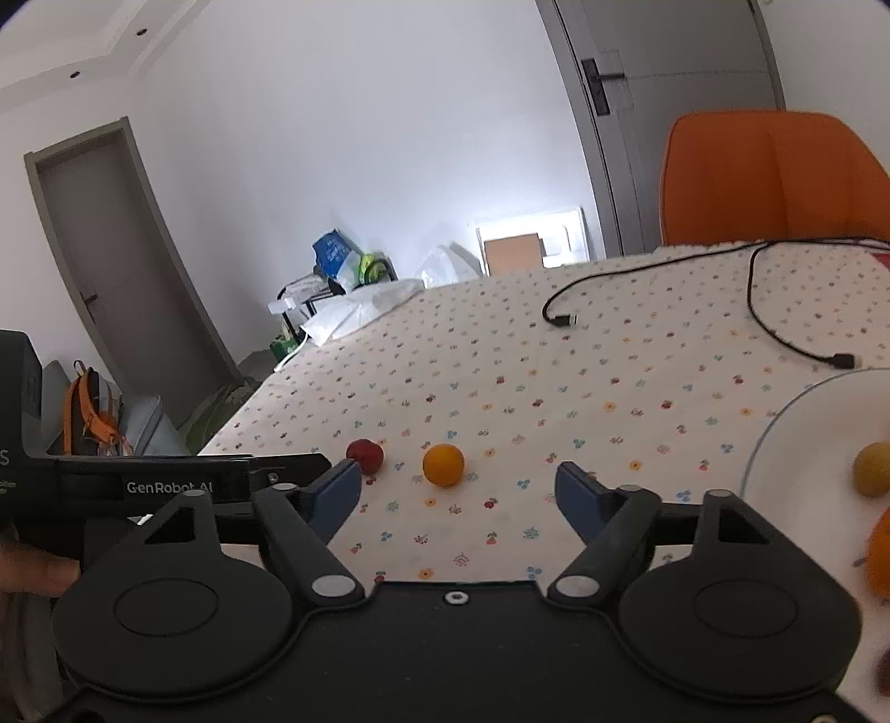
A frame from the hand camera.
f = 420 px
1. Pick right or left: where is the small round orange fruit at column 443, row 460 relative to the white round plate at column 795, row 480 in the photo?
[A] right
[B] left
B
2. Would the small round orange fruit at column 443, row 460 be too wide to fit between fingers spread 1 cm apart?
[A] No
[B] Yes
B
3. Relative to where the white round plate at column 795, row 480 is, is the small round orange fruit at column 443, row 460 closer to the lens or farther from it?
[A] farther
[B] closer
A
